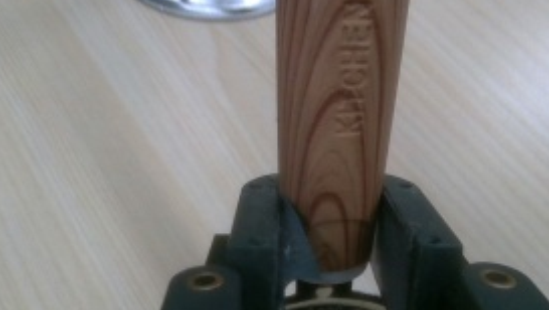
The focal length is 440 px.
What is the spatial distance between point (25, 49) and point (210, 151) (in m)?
0.126

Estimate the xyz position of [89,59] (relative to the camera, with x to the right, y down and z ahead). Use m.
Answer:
(-0.105, -0.054, 0.254)

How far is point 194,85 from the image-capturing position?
24.9cm

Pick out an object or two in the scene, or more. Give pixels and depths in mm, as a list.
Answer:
- wooden-handled kitchen utensil [342, 69]: 81 mm

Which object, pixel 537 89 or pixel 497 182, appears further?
pixel 537 89

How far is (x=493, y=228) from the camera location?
0.216 m

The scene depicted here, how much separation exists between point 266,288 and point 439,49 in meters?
0.242

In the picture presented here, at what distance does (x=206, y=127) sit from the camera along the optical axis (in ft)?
0.773

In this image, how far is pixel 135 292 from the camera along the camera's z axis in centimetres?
19.2

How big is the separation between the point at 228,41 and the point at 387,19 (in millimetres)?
198

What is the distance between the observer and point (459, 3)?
0.295m

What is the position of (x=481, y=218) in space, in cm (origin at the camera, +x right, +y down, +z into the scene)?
(10.6, 3.2, 21.9)

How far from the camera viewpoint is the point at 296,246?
0.094m

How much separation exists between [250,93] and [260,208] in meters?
0.166

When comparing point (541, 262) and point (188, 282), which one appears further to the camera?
point (541, 262)

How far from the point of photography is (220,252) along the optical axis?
0.082 meters

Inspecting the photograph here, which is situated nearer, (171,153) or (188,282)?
(188,282)

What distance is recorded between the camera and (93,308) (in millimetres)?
188
